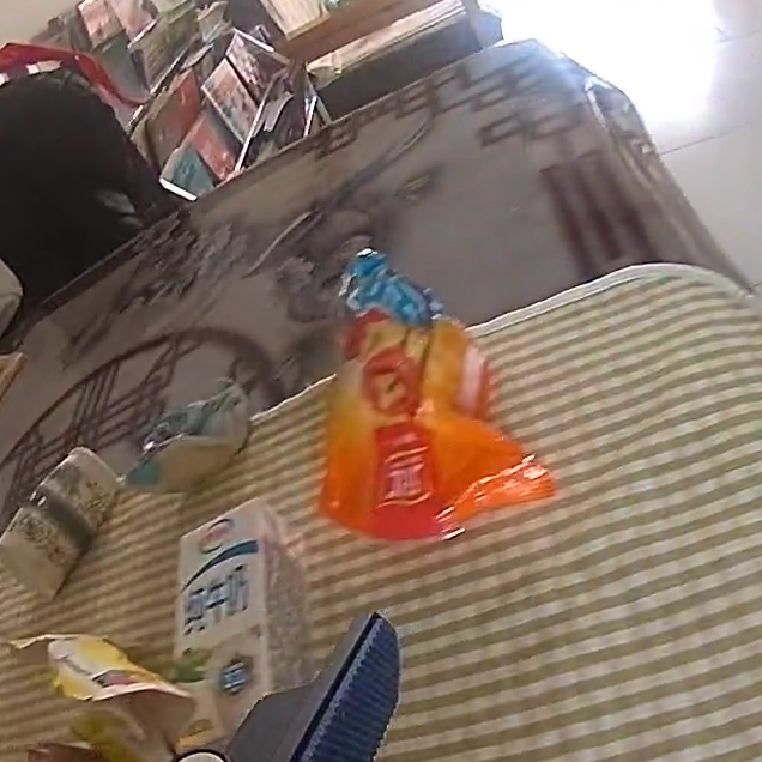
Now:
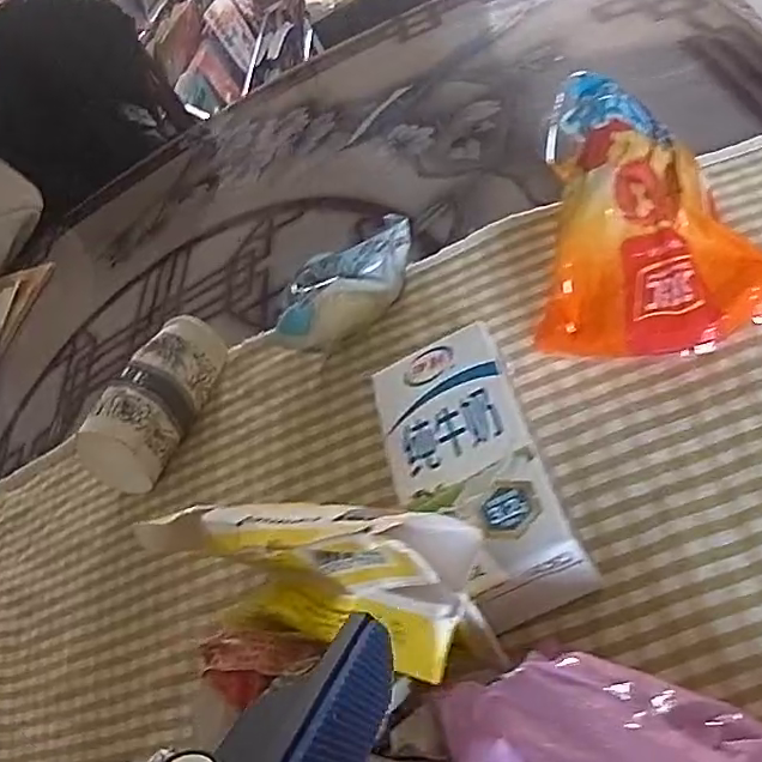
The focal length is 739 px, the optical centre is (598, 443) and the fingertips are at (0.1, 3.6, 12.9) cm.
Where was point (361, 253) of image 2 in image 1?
[203, 410]
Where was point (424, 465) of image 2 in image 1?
[195, 626]
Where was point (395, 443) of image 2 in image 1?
[182, 603]
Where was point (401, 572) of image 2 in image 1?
[123, 727]
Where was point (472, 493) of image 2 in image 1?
[217, 658]
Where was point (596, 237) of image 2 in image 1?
[354, 423]
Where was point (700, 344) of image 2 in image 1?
[442, 526]
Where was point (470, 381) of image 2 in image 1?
[237, 556]
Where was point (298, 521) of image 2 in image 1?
[81, 672]
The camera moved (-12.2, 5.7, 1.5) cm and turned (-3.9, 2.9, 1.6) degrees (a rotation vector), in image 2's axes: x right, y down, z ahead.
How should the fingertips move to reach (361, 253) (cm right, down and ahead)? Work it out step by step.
Match in image 1: (203, 410)
Lens distortion: too large to triangulate
Depth ~ 33.5 cm
Right of the camera ~ -11.5 cm
Down from the camera ~ -9.2 cm
Offset = (right, down, depth) - fingertips = (-11.5, -9.2, 33.5) - (0.1, 3.6, 12.9) = (-11.6, -12.8, 20.6) cm
Between the fingers? no
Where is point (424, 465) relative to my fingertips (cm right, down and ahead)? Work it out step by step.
Match in image 1: (195, 626)
Lens distortion: too large to triangulate
Depth ~ 25.3 cm
Right of the camera ~ -6.1 cm
Down from the camera ~ 0.8 cm
Offset = (right, down, depth) - fingertips = (-6.1, 0.8, 25.3) - (0.1, 3.6, 12.9) = (-6.2, -2.8, 12.4) cm
Between the fingers? no
